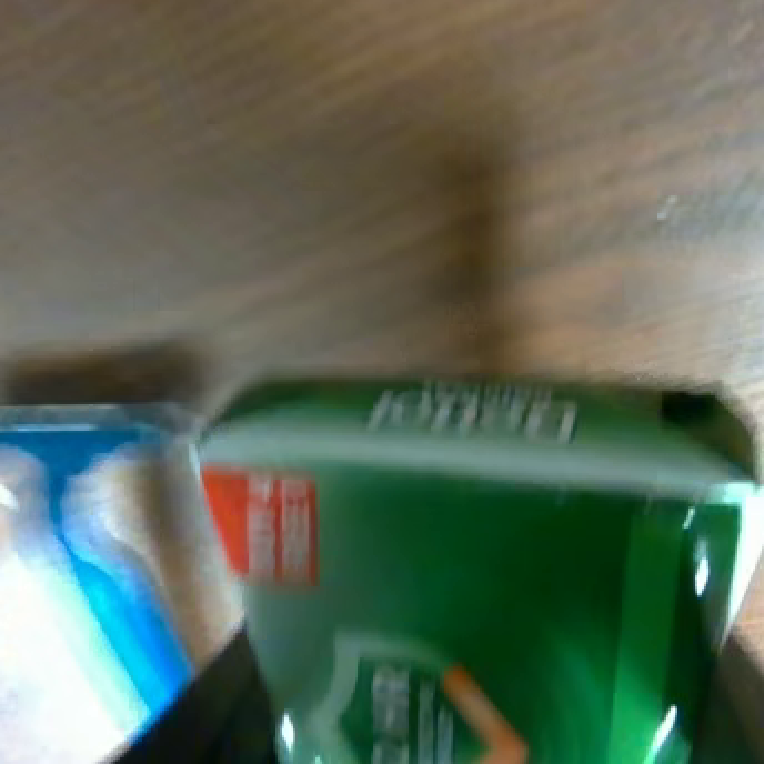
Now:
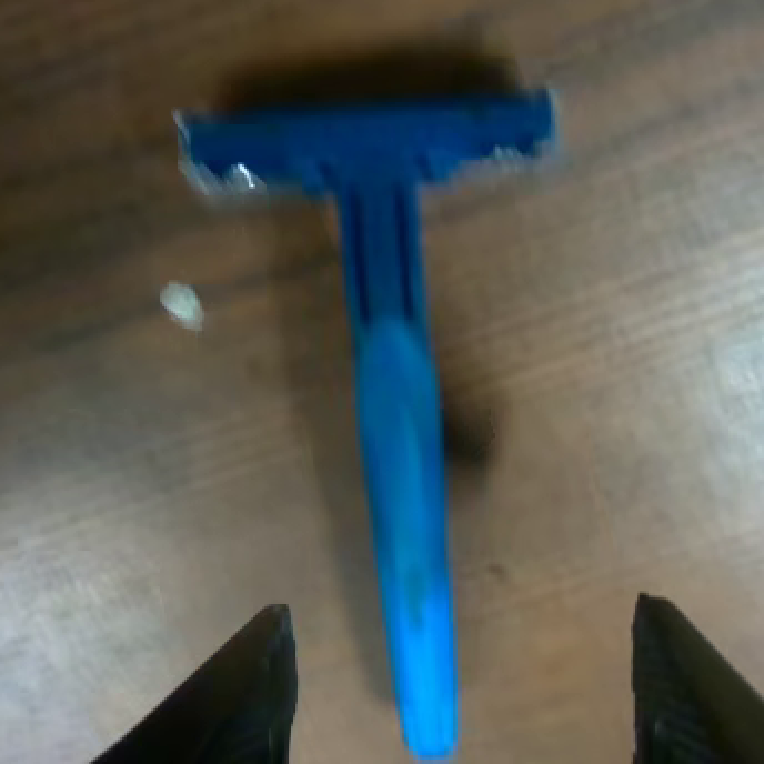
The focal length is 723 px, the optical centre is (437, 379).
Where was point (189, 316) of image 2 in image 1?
out of view
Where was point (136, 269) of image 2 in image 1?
out of view
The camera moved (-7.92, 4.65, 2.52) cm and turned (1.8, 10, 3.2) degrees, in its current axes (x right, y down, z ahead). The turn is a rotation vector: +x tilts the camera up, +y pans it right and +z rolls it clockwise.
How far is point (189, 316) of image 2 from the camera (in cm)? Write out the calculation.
Same point in image 1: out of view, so can't triangulate
Estimated depth ~ 9.9 cm
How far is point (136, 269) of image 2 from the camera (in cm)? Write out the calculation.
Same point in image 1: out of view, so can't triangulate
Estimated depth ~ 9.5 cm
